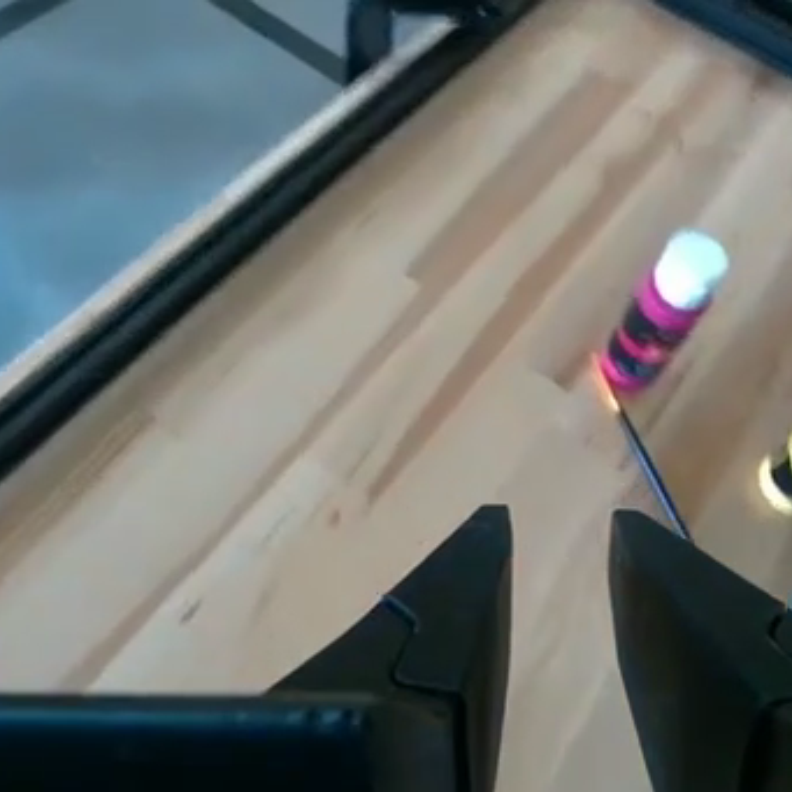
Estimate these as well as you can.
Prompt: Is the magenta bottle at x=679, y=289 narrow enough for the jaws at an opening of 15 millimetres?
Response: no

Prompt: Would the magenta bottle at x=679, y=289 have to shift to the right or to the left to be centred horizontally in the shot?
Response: left

